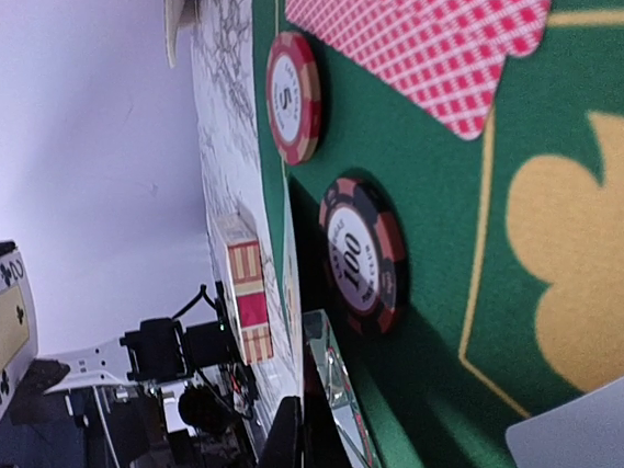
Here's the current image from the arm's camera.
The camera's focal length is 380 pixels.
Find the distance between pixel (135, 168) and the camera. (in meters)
0.552 meters

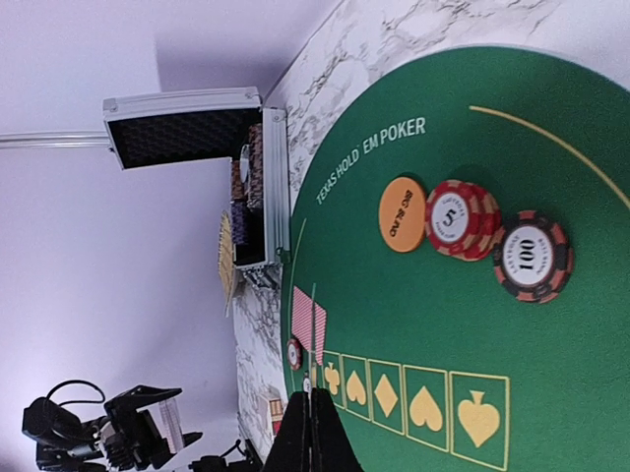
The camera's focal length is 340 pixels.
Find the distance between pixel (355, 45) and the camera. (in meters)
0.272 meters

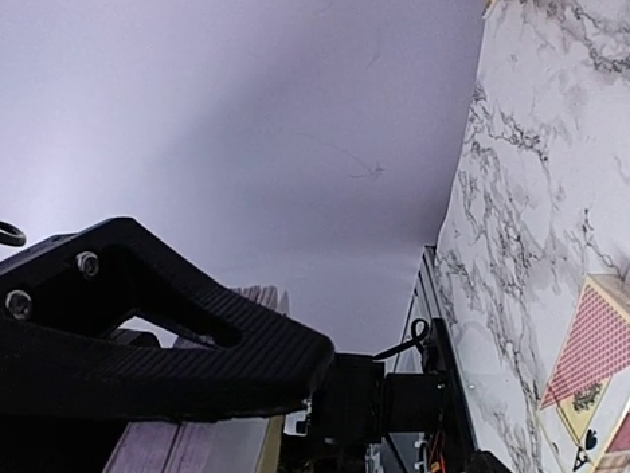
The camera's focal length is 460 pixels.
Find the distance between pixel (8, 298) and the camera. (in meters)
0.080 meters

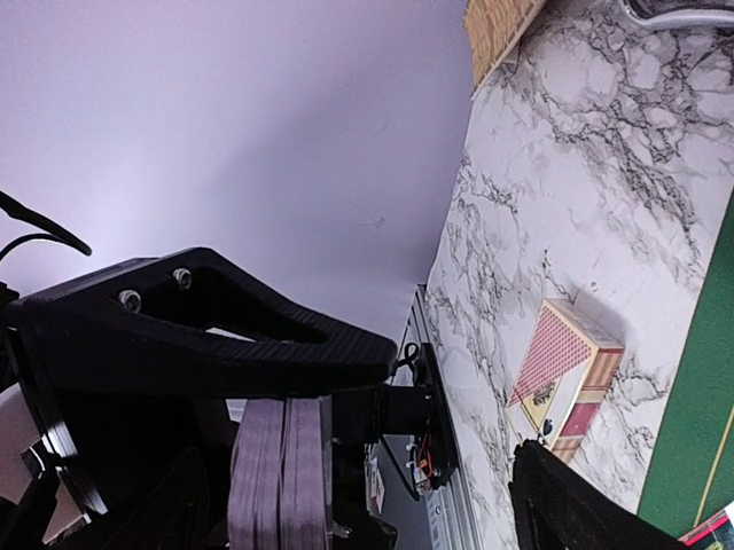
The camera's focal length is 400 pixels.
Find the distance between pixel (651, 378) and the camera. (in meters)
0.149 meters

